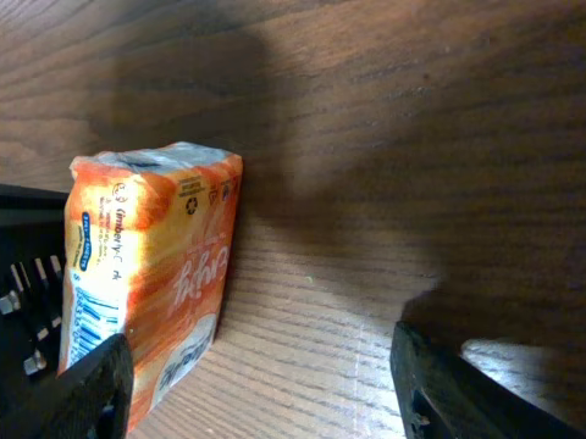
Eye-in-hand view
Q: Between the surface at 263,43 and the surface at 40,312, how far is it?
[1] 0.063 m
[2] 0.098 m
A: 2
Q: Please identify which of the surface at 520,373 and the surface at 263,43 is nearest the camera.
[1] the surface at 520,373
[2] the surface at 263,43
A: 1
Q: Need depth of the surface at 27,385 from the camera.
[1] 0.099 m
[2] 0.061 m
A: 1
Q: How far back from the lens is the surface at 327,403?
[1] 0.453 m
[2] 0.229 m
[3] 0.116 m
[4] 0.895 m
A: 3
Q: What depth would a depth sensor at the camera report for the surface at 47,193?
[1] 0.078 m
[2] 0.125 m
A: 2
Q: How distant is the surface at 327,403 from the surface at 520,373?
[1] 0.082 m
[2] 0.052 m
A: 2
